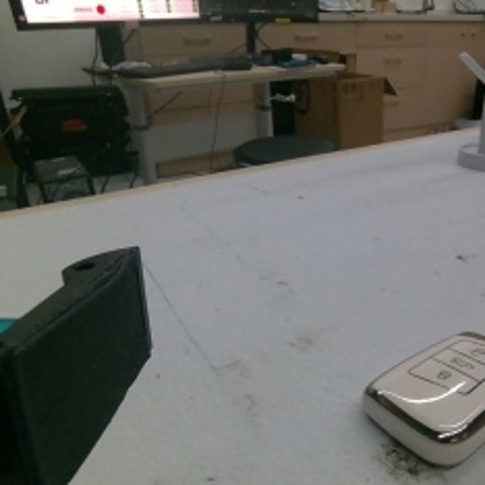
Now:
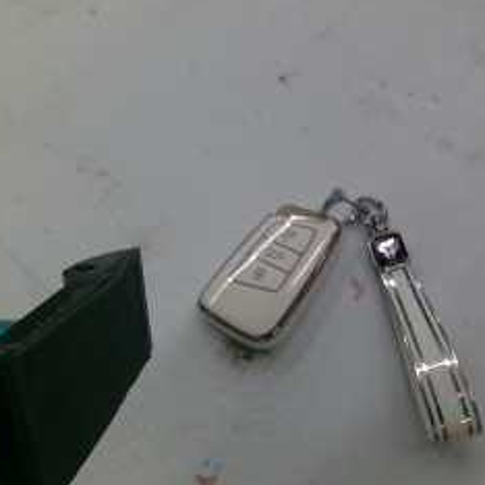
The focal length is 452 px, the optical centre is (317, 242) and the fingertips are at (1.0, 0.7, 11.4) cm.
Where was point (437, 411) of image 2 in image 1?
out of view
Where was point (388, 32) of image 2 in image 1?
out of view
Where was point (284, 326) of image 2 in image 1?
[472, 436]
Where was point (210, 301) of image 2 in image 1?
[382, 386]
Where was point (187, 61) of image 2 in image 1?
[373, 233]
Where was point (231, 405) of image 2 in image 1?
out of view
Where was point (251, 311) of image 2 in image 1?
[433, 405]
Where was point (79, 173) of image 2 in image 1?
[261, 279]
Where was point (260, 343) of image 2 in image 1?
[437, 446]
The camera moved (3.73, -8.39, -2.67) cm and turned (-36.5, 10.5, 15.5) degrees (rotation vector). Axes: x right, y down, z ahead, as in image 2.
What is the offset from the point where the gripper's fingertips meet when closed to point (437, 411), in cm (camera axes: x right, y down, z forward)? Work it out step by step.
In image 1: out of view, so can't triangulate
Depth by eye ≈ 16.2 cm
Right of the camera = (x - centre x) · depth / focal length = (437 - 317) · 16.2 / 452 = 4.3 cm
Down from the camera = (y - centre y) · depth / focal length = (411 - 242) · 16.2 / 452 = 6.1 cm
From the fingertips = (right, down, depth) - fingertips = (4.3, 6.1, 16.2) - (1.0, 0.7, 11.4) = (3.3, 5.4, 4.8) cm
Between the fingers? no
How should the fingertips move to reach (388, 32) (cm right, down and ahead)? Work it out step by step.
In image 1: out of view, so can't triangulate
Depth by eye ≈ 27.7 cm
Right of the camera = (x - centre x) · depth / focal length = (388 - 317) · 27.7 / 452 = 4.4 cm
Down from the camera = (y - centre y) · depth / focal length = (32 - 242) · 27.7 / 452 = -12.9 cm
From the fingertips = (right, down, depth) - fingertips = (4.4, -12.9, 27.7) - (1.0, 0.7, 11.4) = (3.4, -13.6, 16.3) cm
Between the fingers? no
